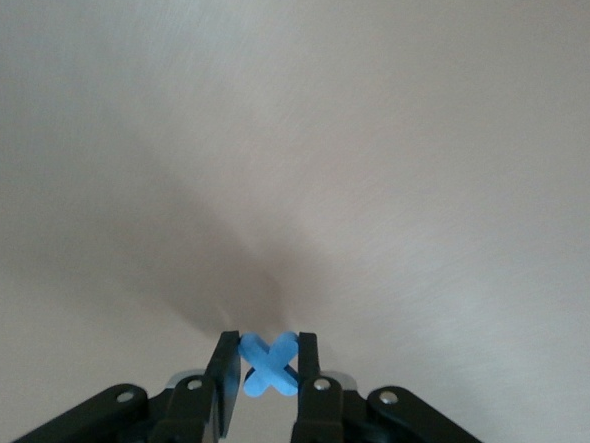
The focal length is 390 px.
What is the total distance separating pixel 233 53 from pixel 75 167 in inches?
3.36

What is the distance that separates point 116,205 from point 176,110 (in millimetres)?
50

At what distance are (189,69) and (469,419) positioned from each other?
211 millimetres

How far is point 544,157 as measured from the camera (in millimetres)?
175

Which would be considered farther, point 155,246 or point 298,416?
point 155,246

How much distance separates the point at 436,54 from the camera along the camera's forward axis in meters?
0.168

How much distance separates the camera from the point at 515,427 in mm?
192

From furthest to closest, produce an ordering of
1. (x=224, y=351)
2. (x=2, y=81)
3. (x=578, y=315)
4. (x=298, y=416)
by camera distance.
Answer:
1. (x=578, y=315)
2. (x=2, y=81)
3. (x=224, y=351)
4. (x=298, y=416)

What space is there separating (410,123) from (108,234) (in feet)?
0.471

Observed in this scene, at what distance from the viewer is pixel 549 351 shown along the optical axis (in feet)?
0.615

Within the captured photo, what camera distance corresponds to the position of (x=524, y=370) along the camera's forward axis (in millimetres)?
188

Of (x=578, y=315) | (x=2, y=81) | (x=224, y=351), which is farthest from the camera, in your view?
(x=578, y=315)

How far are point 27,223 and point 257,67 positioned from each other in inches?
4.87

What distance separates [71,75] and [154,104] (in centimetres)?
3.7

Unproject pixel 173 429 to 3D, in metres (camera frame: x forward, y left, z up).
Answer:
(0.090, 0.028, -0.049)

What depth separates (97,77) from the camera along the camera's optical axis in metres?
0.164

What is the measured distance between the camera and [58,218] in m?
0.172

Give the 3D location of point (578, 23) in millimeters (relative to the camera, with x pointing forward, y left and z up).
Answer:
(168, -123, 86)

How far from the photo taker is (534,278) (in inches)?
7.18

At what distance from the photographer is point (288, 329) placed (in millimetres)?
181

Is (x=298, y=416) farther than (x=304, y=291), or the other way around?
(x=304, y=291)

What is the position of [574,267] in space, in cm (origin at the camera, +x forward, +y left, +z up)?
(18.2, -13.2, -2.2)

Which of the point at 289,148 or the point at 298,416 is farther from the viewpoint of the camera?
the point at 289,148
